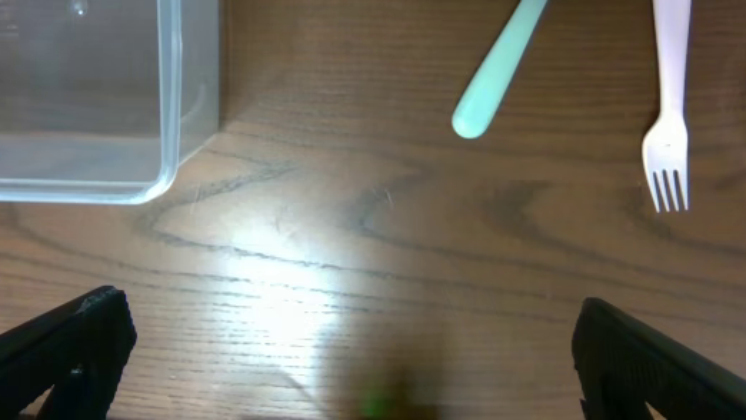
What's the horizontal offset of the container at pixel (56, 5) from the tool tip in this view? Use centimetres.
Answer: left by 17.7 centimetres
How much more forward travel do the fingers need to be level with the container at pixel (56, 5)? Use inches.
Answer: approximately 8.6 inches
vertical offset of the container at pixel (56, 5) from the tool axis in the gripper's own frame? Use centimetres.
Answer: up by 4.2 centimetres
